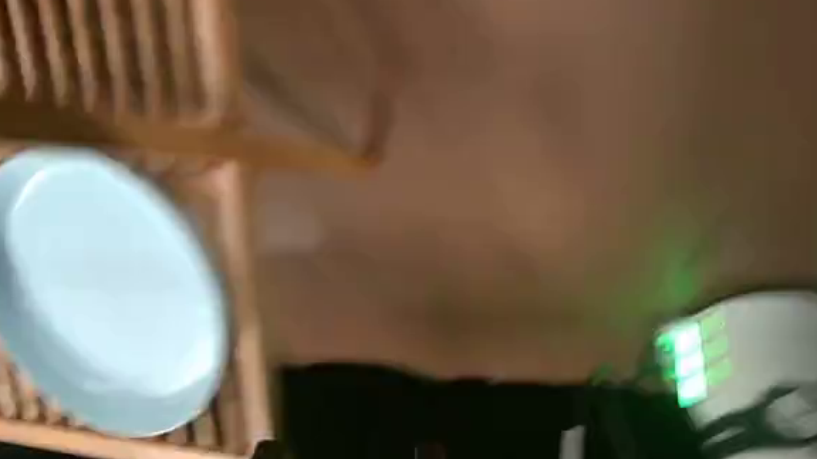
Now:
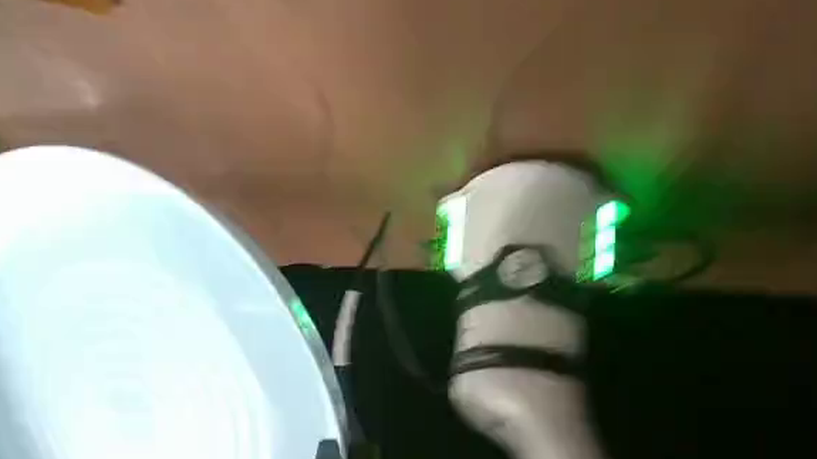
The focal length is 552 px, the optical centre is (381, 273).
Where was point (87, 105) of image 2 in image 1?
[305, 242]
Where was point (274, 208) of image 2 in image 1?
[462, 329]
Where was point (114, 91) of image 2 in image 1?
[338, 231]
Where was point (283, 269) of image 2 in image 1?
[450, 383]
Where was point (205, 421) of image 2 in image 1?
out of view
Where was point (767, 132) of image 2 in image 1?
out of view
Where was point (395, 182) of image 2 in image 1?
[604, 310]
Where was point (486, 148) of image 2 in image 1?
[719, 282]
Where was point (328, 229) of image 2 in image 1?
[512, 348]
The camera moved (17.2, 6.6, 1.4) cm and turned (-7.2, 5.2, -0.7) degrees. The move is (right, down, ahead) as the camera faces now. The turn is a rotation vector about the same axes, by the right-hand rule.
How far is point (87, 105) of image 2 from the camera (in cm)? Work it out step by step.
Match in image 1: (305, 242)
Lens distortion: small
Corrected for the turn = (305, 242) rotated by (7.2, -5.2, 0.7) degrees = (252, 169)
Disparity in x = 252 - 87 = 165 px
Pixels from centre = 252 - 381 = -129 px
Depth = (focal length * move right - pixels from centre * move ahead) / disparity = (552 * 17.2 - (-129) * 1.4) / 165 = (9494.4 - (-180.6)) / 165 = 9675 / 165 = 58.6 cm
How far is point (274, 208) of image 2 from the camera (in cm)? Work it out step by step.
Match in image 1: (462, 329)
Lens distortion: small
Corrected for the turn = (462, 329) rotated by (7.2, -5.2, 0.7) degrees = (411, 260)
Disparity in x = 411 - 274 = 137 px
Pixels from centre = 411 - 381 = 30 px
Depth = (focal length * move right - pixels from centre * move ahead) / disparity = (552 * 17.2 - 30 * 1.4) / 137 = (9494.4 - 42) / 137 = 9452.4 / 137 = 69.0 cm
